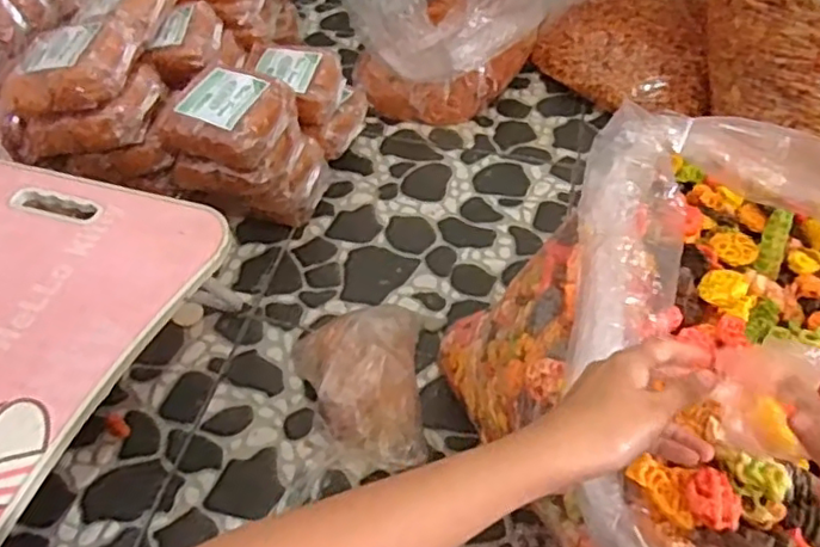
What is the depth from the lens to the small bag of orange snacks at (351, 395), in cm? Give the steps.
Edge pixels: (354, 309), (354, 485)
Actual size across the line of sight ≈ 20.3 cm
Size in pixels = 485 - 309 = 176 px
Focal length ≈ 690 px
Depth = focal length × actual size / size in pixels = 690 × 20.3 / 176 = 79.6 cm
